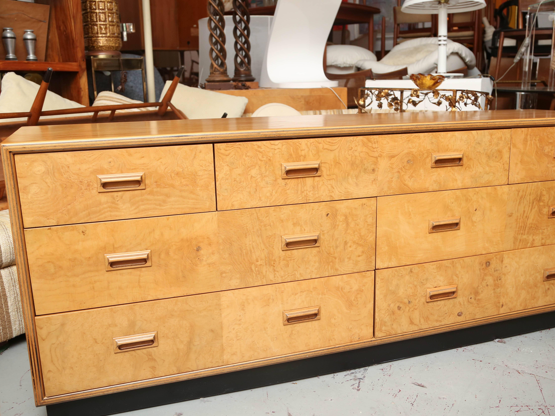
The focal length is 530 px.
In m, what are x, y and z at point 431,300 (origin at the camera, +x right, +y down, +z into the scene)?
(0.48, 0.29, 1.63)

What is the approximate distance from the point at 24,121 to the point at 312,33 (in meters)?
1.82

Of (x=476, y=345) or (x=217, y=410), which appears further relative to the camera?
(x=476, y=345)

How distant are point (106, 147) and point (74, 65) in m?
2.24

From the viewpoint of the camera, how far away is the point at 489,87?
2821 mm

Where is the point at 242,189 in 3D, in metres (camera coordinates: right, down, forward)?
(-0.09, -0.05, 1.39)

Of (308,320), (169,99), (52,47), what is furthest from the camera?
(52,47)

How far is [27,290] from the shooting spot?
4.23 feet

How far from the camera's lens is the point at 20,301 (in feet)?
5.94

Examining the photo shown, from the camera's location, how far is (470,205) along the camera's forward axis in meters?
1.61

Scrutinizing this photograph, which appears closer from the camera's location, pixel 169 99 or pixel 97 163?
pixel 97 163

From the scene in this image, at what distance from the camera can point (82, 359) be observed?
1.36m

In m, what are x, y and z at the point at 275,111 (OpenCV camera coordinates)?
(-0.01, -0.48, 2.61)

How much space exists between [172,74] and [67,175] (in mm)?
5633

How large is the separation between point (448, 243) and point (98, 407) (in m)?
1.12

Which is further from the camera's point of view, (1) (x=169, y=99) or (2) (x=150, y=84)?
(2) (x=150, y=84)

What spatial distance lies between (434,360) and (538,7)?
10.3 feet

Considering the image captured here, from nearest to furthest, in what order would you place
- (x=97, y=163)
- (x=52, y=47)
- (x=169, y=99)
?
(x=97, y=163), (x=169, y=99), (x=52, y=47)

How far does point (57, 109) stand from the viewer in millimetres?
2435

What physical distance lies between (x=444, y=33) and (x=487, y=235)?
1495 millimetres

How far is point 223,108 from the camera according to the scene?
2599 millimetres

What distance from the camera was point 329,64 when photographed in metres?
4.80

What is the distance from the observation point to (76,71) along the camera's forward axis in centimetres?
330
